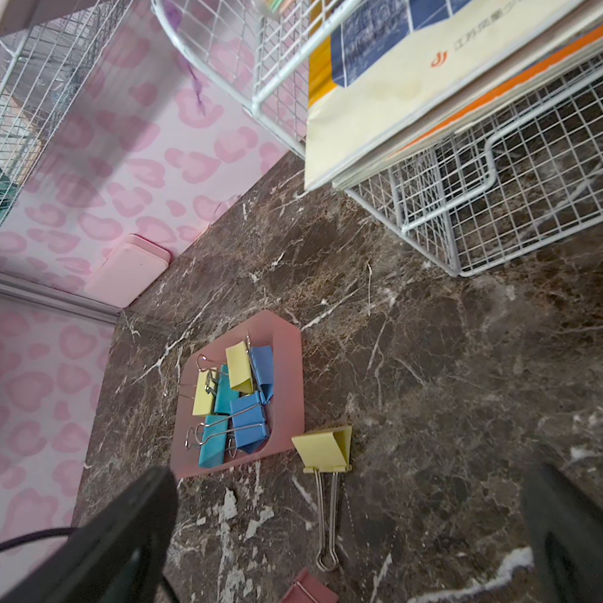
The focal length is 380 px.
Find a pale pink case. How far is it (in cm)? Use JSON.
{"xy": [139, 260], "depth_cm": 73.0}
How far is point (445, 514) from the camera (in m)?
0.252
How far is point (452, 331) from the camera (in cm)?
29.2
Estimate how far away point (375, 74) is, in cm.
15.6
